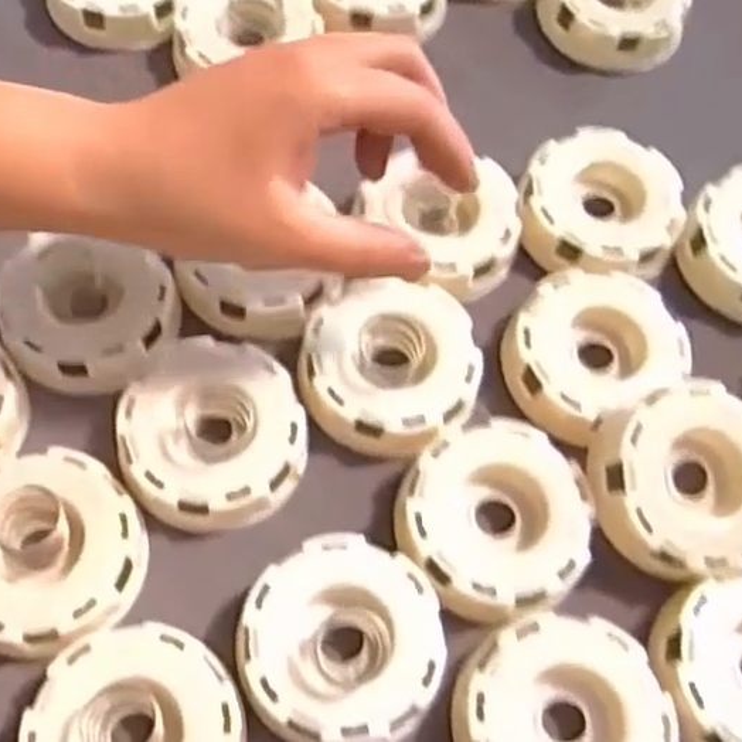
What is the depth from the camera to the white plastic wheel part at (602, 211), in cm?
39.6
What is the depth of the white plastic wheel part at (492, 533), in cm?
33.2
